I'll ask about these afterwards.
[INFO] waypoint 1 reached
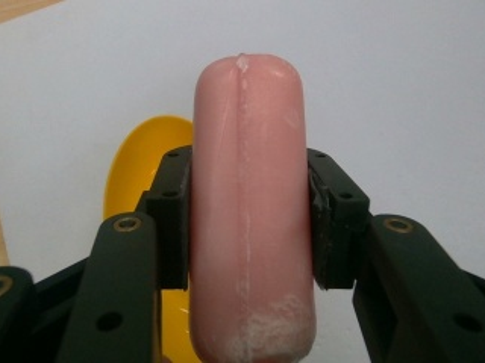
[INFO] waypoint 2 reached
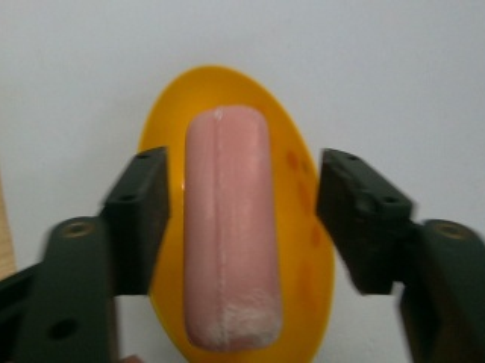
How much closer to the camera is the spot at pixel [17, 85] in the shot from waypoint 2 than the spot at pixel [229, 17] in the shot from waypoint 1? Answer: 3.0 inches
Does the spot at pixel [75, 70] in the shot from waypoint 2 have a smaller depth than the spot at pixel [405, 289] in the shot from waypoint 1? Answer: no
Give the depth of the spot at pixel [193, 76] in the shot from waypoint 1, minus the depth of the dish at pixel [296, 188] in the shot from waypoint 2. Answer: 4.2 inches
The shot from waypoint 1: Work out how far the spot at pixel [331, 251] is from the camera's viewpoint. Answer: 3.1 inches
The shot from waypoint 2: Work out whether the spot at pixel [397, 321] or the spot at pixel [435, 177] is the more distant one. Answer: the spot at pixel [435, 177]
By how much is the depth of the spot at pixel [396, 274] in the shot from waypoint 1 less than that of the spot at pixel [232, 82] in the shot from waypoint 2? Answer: 3.4 inches
